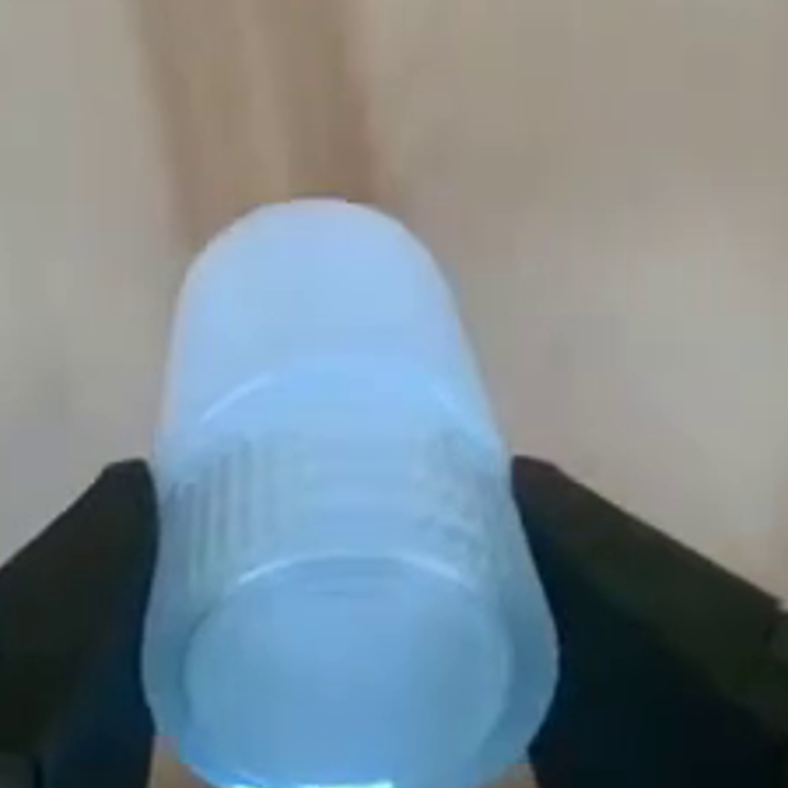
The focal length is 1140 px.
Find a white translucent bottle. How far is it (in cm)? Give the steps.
Pixel: (348, 646)
Opposite edges: (162, 513), (513, 513)
Size in pixels = 513 − 162 = 351 px
Real size ≈ 2.9 cm
Depth = focal length × real size ÷ size in pixels = 1140 × 2.9 ÷ 351 = 9.4 cm
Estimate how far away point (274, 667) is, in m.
0.09
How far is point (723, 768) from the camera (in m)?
0.07
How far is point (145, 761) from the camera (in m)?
0.09
